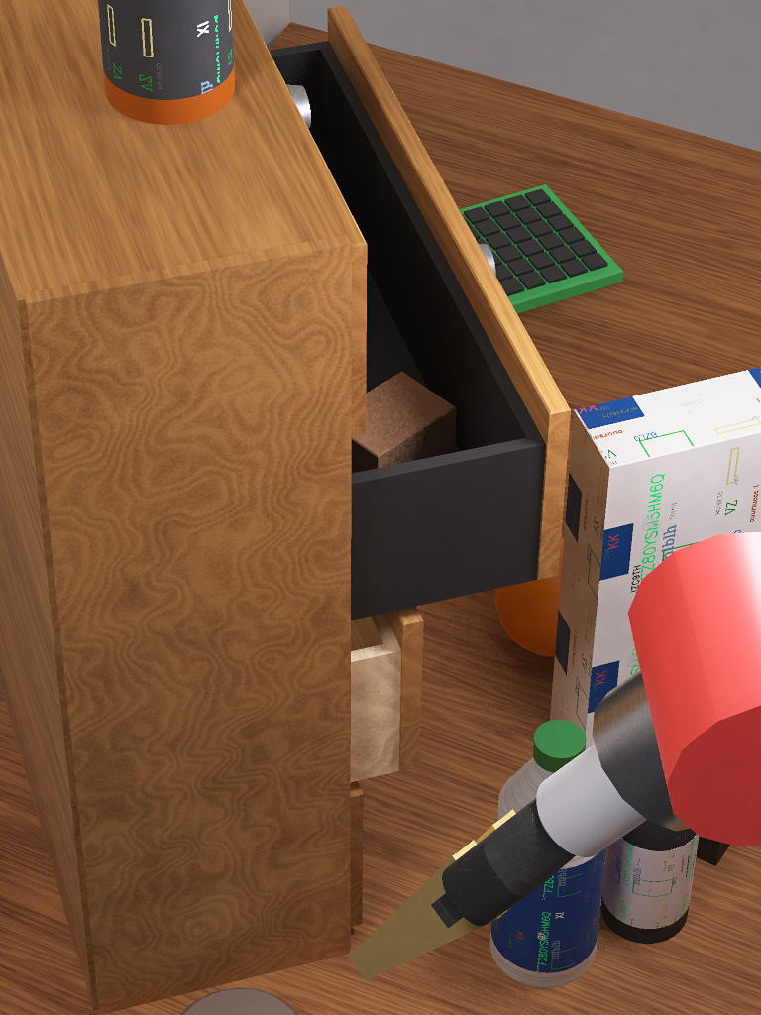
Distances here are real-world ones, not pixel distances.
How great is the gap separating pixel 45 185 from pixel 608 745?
0.389 m

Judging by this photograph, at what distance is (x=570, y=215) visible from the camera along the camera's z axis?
2.190m

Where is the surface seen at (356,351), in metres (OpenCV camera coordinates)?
(-0.012, -0.079, 1.341)

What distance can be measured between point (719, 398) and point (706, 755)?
47.8 centimetres

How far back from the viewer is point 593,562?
5.382 feet

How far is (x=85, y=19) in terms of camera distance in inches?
55.92

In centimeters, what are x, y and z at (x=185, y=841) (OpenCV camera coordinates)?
(-11.2, 19.2, 153.5)

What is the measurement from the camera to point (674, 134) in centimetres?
229.9

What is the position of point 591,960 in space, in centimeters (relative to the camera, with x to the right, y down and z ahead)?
(13.0, 28.0, 164.6)

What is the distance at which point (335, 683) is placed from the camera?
148.4cm

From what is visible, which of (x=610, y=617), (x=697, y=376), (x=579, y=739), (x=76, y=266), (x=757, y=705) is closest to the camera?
(x=757, y=705)

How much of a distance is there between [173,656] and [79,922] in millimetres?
240

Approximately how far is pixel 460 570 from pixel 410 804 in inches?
12.34

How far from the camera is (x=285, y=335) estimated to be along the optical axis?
4.278 feet

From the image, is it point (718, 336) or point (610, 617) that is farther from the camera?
point (718, 336)

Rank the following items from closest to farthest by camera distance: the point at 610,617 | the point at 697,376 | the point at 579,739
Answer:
the point at 579,739
the point at 610,617
the point at 697,376

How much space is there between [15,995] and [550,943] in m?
0.328

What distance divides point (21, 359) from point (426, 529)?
0.271 metres

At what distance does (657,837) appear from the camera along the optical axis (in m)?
1.592

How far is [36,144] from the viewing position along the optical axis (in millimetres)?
1337

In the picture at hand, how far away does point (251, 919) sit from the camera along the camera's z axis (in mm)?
1602

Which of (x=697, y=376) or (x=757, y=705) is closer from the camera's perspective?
(x=757, y=705)
